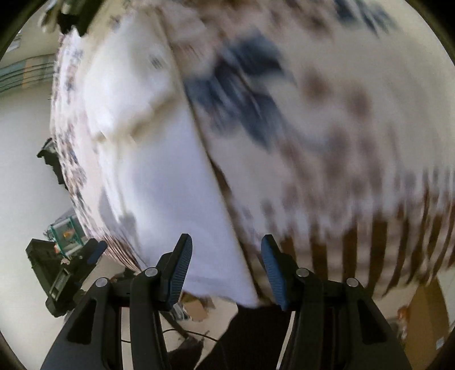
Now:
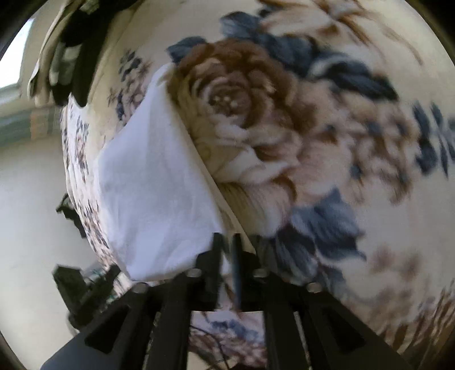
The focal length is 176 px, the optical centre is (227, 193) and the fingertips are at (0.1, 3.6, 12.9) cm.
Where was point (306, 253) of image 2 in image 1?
[235, 80]
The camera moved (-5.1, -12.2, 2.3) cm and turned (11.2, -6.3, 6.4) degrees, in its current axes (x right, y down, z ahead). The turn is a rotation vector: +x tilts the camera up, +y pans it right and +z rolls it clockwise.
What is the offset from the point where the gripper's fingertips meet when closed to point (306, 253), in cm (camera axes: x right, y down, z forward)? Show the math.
Match in image 1: (235, 80)
Lens distortion: too large to triangulate
Estimated depth ≈ 12.7 cm
Right of the camera ≈ 6.5 cm
Down from the camera ≈ 4.9 cm
Offset = (right, down, depth) - fingertips = (6.5, 4.9, 12.7) - (0.1, 3.6, 12.9) = (6.4, 1.3, -0.2) cm
Between the fingers? no
